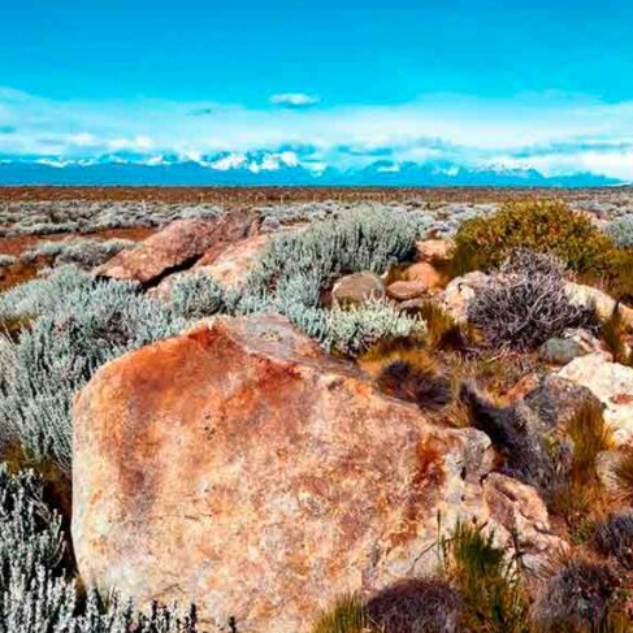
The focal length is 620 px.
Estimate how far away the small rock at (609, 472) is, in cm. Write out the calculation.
Edges: (611, 449), (608, 491)
Actual size: about 28.3 cm
Size in pixels = sqrt((611 - 608)^2 + (491 - 449)^2) = 42 px
Distance = focal length * actual size / size in pixels = 620 * 28.3 / 42 = 417.8 cm
